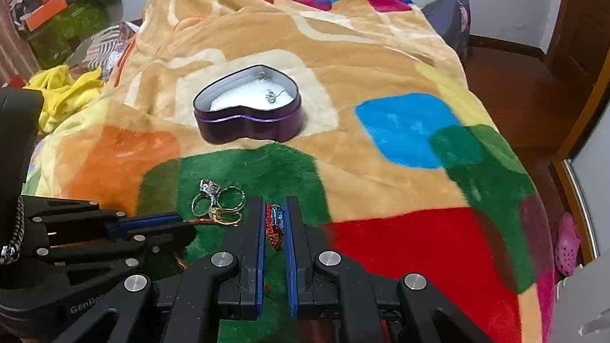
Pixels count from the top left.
the purple heart-shaped tin width estimate (mm): 101
the purple heart-shaped tin at column 234, row 108 distance from the yellow cloth at column 67, row 96 (mm): 520
front-most of the blanket at column 398, row 163, the yellow cloth at column 67, row 96: blanket
